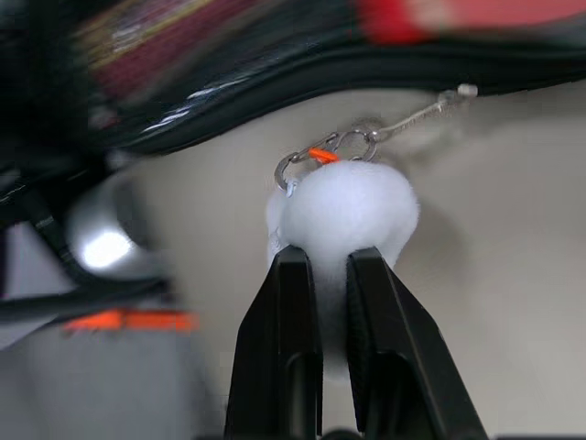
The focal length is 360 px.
Query: i need the depth for pixel column 335, row 339
Result: The camera is separated from pixel column 335, row 339 by 82 mm.
Query: Which has the lower depth value, pixel column 249, row 385 or the pompom at column 343, row 215?
Result: Of pixel column 249, row 385 and the pompom at column 343, row 215, nearest the camera position is pixel column 249, row 385.
Query: Report the point-to-point distance between the pompom at column 343, row 215 and pixel column 355, row 346.
Result: Pixel column 355, row 346 lies at a distance from the pompom at column 343, row 215 of about 29 mm.
Query: From where the camera stands, is pixel column 416, row 115 or pixel column 447, row 355 closer?
Result: Comparing pixel column 416, row 115 with pixel column 447, row 355, the nearer to the camera is pixel column 447, row 355.
